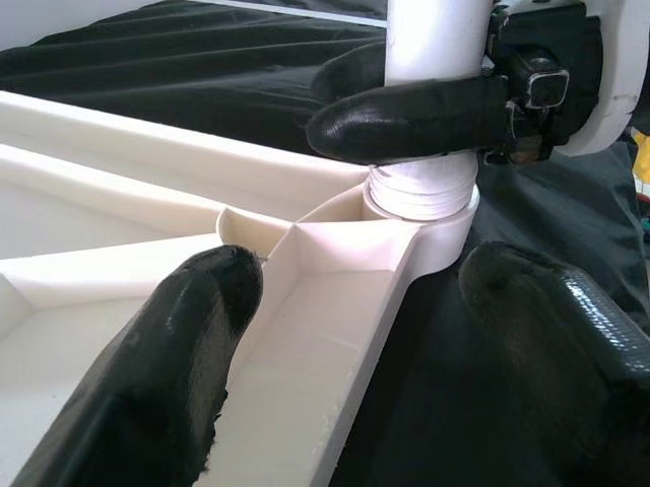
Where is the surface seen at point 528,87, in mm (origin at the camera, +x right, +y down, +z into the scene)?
(59, -46, 123)

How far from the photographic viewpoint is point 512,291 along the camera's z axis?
79 mm

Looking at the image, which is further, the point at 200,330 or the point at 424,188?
the point at 424,188

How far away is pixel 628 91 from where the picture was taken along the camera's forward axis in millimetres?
123

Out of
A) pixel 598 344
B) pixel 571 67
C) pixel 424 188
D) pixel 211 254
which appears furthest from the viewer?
pixel 424 188

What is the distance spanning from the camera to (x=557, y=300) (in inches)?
2.69

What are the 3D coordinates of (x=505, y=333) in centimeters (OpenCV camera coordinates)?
(3.5, 1.8, 8.1)

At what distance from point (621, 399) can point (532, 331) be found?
1.7 cm

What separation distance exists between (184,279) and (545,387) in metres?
0.065

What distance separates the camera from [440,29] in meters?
0.127

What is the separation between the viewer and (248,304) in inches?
3.58

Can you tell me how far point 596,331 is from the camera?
2.44 inches

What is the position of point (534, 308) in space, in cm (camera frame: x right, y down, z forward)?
(3.6, 1.2, 7.2)

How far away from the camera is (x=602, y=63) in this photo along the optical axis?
12.4cm

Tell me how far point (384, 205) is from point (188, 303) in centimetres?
12.8

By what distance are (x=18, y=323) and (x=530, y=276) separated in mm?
202

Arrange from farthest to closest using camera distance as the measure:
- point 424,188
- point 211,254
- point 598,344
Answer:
point 424,188
point 211,254
point 598,344

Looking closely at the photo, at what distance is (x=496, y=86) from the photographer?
12.8 centimetres

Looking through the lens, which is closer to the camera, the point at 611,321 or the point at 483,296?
the point at 611,321

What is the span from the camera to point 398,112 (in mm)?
129

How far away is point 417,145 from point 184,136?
0.506 feet

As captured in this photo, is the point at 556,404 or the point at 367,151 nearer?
the point at 556,404

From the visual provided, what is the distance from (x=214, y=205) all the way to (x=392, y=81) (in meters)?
0.093
